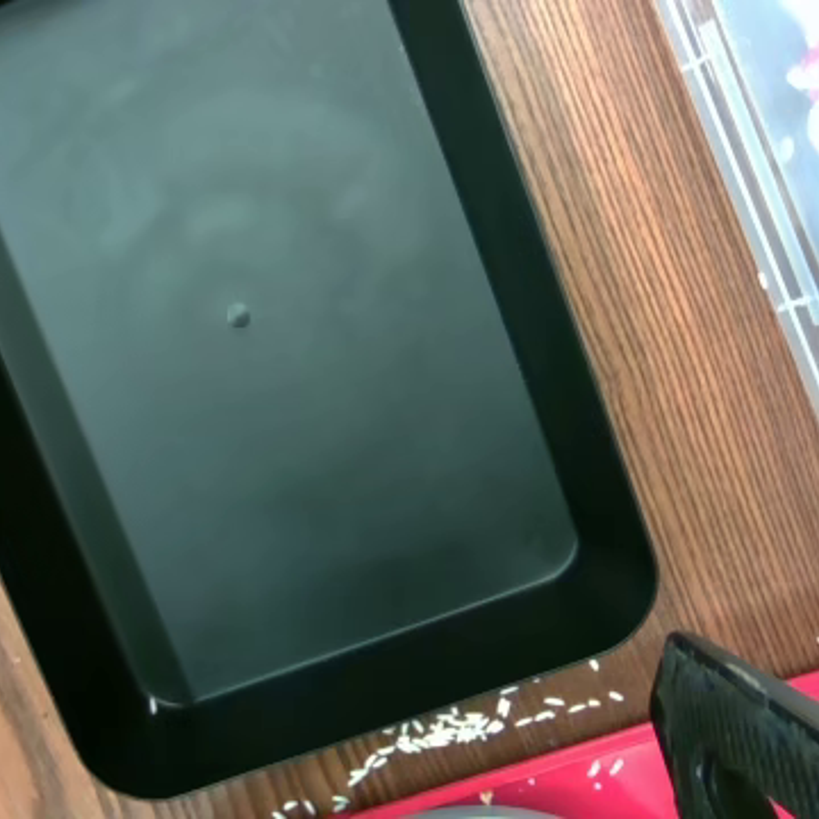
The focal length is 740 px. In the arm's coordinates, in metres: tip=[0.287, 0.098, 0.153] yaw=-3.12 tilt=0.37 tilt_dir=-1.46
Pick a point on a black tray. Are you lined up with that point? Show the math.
Black tray: at (187, 196)
Where the gripper would land: (314, 467)
Error right in the image: about -0.044 m
Error up in the image: about 0.093 m
Image right, in the arm's axes = (cos(yaw), sin(yaw)) = (cos(-3.12), sin(-3.12)) = (-1.000, -0.022)
Image up, in the arm's axes = (-sin(yaw), cos(yaw)) = (0.022, -1.000)
Move = error right * image right + error up * image up = -0.044 * (-1.000, -0.022) + 0.093 * (0.022, -1.000) = (0.046, -0.092) m
New position = tip + move = (0.287, 0.098) + (0.046, -0.092) = (0.333, 0.006) m
Length of the move = sqrt(0.046^2 + (-0.092)^2) = 0.103 m
Lined up (within 0.02 m)? 0.103 >= 0.02, so no
